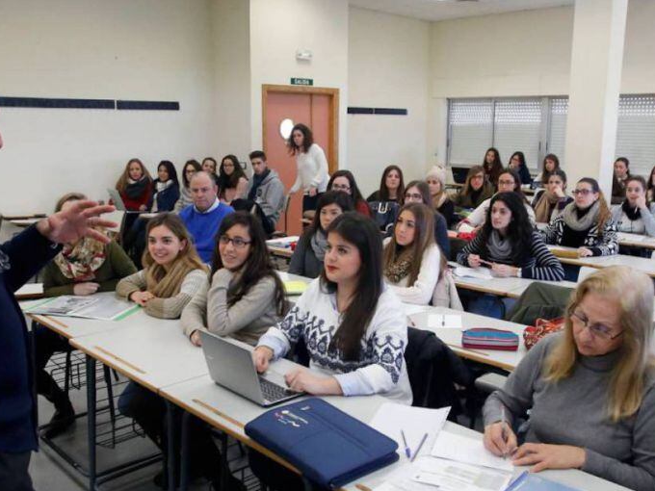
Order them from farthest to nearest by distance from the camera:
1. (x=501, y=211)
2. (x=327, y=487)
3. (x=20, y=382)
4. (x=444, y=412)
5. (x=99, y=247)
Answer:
(x=501, y=211) > (x=99, y=247) > (x=444, y=412) > (x=327, y=487) > (x=20, y=382)

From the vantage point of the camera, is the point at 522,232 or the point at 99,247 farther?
the point at 522,232

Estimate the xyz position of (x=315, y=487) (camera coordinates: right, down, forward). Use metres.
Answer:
(-0.04, 0.71, 1.85)

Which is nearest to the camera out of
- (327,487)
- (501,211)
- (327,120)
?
(327,487)

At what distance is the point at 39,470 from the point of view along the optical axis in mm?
3167

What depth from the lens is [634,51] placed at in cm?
940

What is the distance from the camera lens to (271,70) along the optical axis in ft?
26.1

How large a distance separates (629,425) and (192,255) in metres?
2.36

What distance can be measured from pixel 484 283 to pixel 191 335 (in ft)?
6.91

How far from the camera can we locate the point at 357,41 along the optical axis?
10.2 m

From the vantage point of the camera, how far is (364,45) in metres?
10.3

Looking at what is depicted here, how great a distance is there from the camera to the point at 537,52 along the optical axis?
33.9 ft

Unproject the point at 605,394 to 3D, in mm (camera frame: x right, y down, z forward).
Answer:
(816, 438, 1906)

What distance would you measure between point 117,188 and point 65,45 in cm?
170

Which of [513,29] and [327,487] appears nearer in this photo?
[327,487]

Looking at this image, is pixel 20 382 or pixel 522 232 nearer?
pixel 20 382

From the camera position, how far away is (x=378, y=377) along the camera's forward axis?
7.35ft

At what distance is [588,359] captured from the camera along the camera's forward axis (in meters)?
1.95

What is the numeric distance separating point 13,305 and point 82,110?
6.30 meters

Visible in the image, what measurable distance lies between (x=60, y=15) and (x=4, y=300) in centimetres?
651

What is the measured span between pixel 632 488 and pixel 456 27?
1055cm

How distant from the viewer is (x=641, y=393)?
72.5 inches

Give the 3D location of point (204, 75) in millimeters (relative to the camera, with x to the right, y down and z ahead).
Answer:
(-1627, -2250, 8251)
